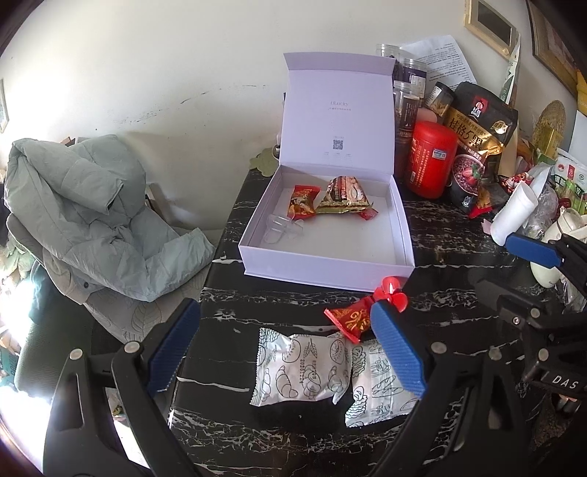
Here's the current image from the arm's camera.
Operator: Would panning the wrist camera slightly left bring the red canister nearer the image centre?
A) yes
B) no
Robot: B) no
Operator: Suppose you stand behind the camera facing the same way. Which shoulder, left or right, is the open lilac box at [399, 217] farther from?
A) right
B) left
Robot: B) left
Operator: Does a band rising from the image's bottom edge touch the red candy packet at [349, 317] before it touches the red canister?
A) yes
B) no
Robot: A) yes
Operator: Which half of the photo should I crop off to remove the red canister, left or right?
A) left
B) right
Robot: B) right
